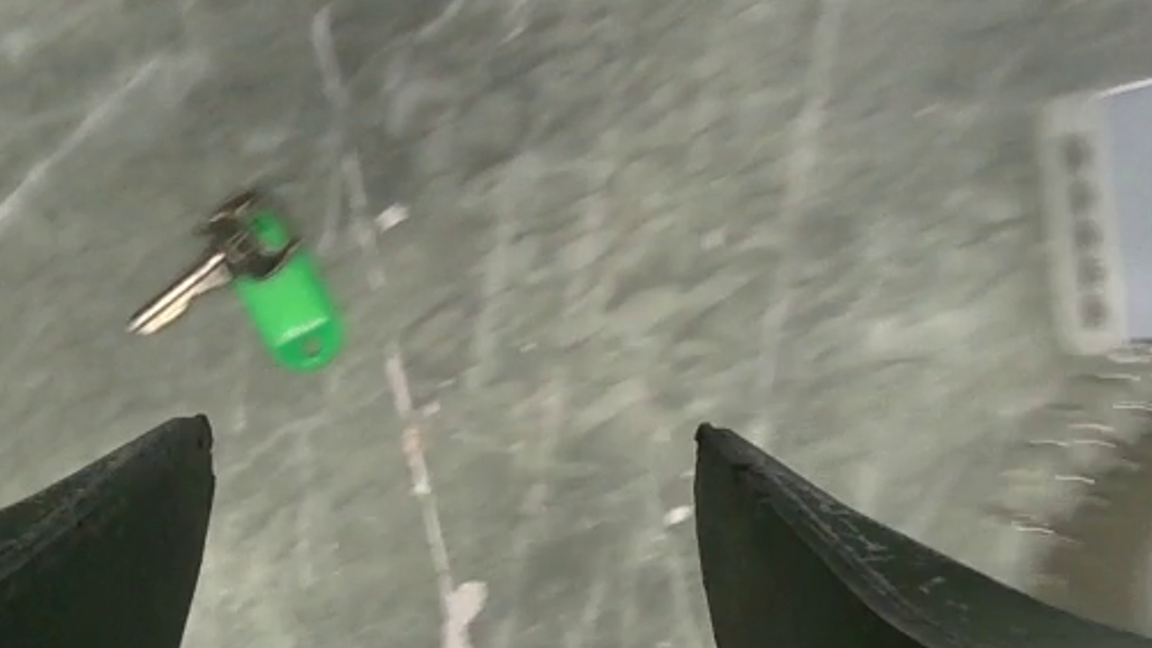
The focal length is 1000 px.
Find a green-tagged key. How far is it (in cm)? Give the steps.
Position in the image: (261, 261)
Opposite edges: (197, 264), (324, 364)
Size in pixels = sqrt((324 - 197)^2 + (364 - 264)^2) = 162 px
Physical size: about 4.7 cm
Depth = focal length * physical size / size in pixels = 1000 * 4.7 / 162 = 29.0 cm
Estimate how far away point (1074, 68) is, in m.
0.380
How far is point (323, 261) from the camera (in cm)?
29.7
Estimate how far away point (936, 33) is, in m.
0.358
